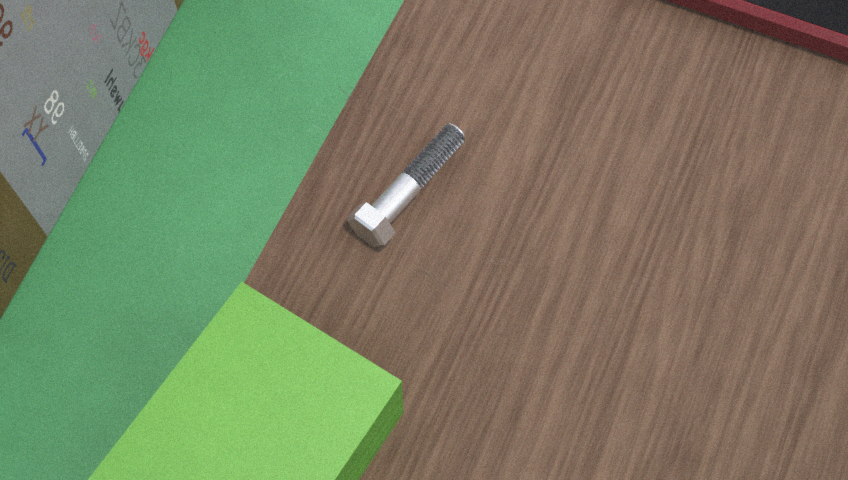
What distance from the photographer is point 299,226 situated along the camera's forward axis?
0.241 meters

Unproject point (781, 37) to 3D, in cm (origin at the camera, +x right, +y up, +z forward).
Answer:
(8.6, 4.9, 26.1)

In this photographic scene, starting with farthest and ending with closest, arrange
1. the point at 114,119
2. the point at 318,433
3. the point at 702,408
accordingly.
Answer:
the point at 114,119 → the point at 702,408 → the point at 318,433

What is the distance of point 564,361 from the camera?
0.228 m

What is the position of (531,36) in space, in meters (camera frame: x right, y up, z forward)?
(0.026, 0.050, 0.263)

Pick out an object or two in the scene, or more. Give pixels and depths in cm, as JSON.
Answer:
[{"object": "bolt", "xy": [404, 188], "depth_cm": 23.7}]

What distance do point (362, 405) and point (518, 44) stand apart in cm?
10.5

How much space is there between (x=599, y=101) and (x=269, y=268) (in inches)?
3.42

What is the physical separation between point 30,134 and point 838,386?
174mm

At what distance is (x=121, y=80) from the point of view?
9.82 inches

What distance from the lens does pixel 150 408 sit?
0.201 metres

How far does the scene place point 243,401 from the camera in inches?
7.94

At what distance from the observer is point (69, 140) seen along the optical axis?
23.5cm

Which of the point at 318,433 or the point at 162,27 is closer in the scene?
the point at 318,433

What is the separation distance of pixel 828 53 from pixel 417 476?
0.462ft

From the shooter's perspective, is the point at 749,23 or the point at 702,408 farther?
the point at 749,23

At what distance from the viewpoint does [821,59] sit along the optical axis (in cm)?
26.1

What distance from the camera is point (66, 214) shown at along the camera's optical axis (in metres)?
0.243
